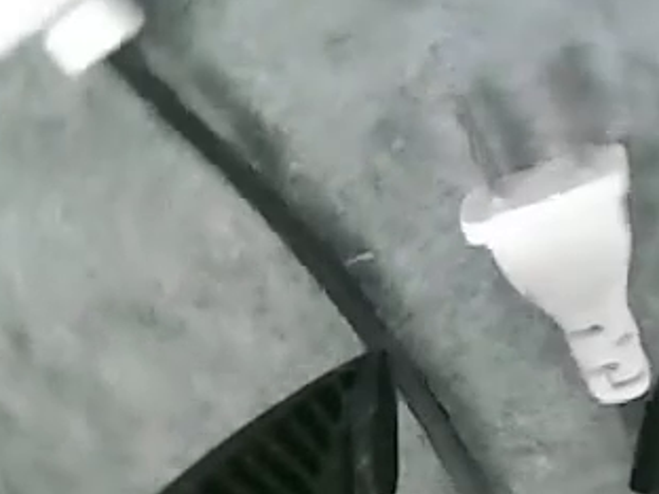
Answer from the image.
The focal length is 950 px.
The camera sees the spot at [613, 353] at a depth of 15cm.
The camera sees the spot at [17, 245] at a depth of 16cm.
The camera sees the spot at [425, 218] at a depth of 15cm.
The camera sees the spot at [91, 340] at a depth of 17cm.
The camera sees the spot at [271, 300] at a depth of 16cm.
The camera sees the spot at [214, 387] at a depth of 17cm.
